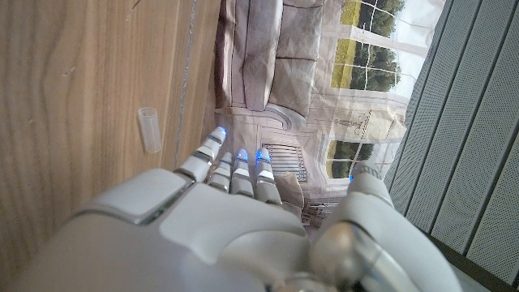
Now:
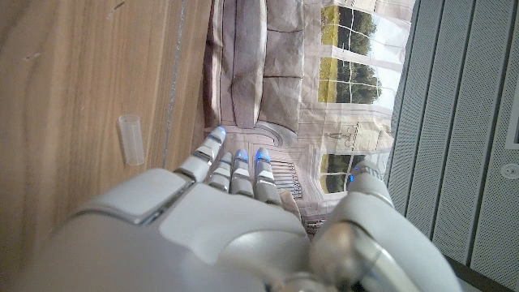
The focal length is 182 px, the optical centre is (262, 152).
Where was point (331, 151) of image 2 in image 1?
[339, 138]
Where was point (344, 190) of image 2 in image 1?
[348, 176]
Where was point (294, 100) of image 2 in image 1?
[306, 84]
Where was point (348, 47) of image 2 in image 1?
[369, 27]
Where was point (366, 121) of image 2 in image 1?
[379, 109]
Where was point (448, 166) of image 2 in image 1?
[463, 155]
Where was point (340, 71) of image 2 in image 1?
[357, 55]
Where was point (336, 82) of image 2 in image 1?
[351, 66]
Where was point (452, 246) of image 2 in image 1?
[451, 236]
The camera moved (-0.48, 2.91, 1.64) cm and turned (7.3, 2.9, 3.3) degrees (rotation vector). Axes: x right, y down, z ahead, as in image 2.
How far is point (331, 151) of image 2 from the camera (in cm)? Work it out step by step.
Match in image 1: (339, 138)
Lens distortion: small
Corrected for the turn = (339, 138) rotated by (-7.3, -2.9, -3.3) degrees = (328, 157)
Disparity in y = 157 - 151 = 6 px, too small to triangulate
Depth by eye ≈ 73.9 cm
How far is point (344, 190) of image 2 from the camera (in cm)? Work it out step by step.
Match in image 1: (348, 176)
Lens distortion: small
Corrected for the turn = (348, 176) rotated by (-7.3, -2.9, -3.3) degrees = (341, 194)
Disparity in y = 194 - 190 = 4 px, too small to triangulate
Depth by eye ≈ 79.9 cm
